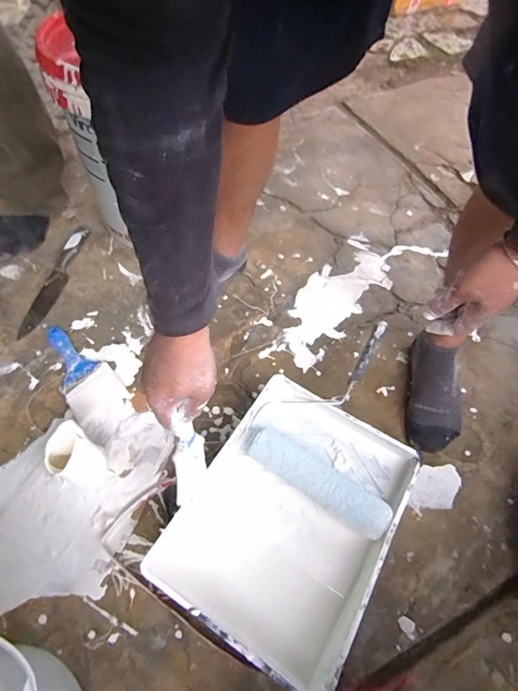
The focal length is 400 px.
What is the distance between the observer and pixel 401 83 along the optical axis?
1.45 metres

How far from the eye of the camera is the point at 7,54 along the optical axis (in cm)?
74.5

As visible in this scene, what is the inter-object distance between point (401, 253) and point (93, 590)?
946 mm

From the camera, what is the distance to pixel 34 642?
527 mm

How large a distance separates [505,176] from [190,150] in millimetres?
344

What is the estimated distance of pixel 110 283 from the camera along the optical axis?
0.90 m

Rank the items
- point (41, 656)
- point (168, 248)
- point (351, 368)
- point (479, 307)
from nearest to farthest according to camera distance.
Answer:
point (168, 248), point (479, 307), point (41, 656), point (351, 368)

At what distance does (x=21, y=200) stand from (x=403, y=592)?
1123 mm

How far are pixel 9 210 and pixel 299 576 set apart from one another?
1.00 meters

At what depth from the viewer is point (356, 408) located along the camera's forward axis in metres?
0.77

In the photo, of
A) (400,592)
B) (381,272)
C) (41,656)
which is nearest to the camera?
(41,656)

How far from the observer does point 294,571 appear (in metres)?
0.56

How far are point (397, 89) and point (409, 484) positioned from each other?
1.35m

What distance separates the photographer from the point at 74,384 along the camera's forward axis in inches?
29.06

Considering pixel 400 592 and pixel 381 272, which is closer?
pixel 400 592

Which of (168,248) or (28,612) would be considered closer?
(168,248)

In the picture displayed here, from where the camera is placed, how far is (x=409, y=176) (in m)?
1.19

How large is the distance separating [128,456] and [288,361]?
0.36m

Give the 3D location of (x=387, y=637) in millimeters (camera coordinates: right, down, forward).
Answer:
(185, 421, 561)

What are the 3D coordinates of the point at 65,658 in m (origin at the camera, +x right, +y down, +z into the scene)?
(-0.261, 0.424, 0.520)

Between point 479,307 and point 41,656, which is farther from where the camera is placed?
point 41,656

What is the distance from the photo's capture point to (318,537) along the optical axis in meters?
0.60

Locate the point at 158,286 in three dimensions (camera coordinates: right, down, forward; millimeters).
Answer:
(-93, -54, 374)
